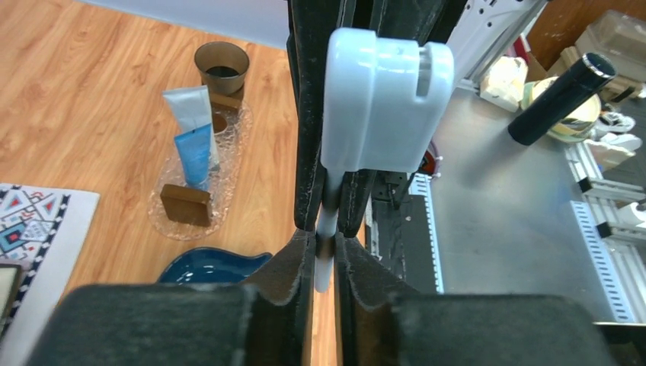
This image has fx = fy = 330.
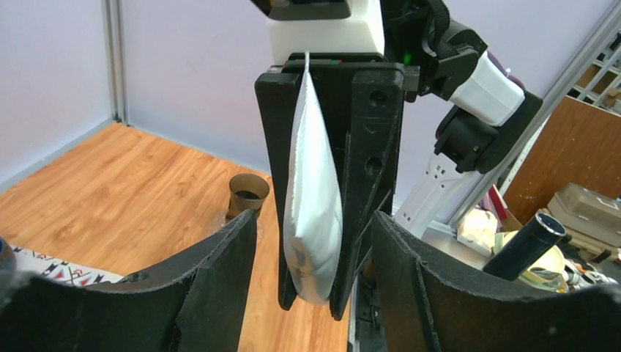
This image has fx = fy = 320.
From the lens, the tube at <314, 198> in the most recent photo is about 118 millimeters away.
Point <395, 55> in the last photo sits 233 millimeters from the camera.
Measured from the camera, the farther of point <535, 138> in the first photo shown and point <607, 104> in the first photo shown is point <607, 104> in the first photo shown.
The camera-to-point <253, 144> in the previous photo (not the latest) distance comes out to 582 millimeters.
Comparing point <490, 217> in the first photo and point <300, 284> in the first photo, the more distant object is point <490, 217> in the first photo.
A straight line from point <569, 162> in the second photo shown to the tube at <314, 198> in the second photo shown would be 2641 millimeters long.
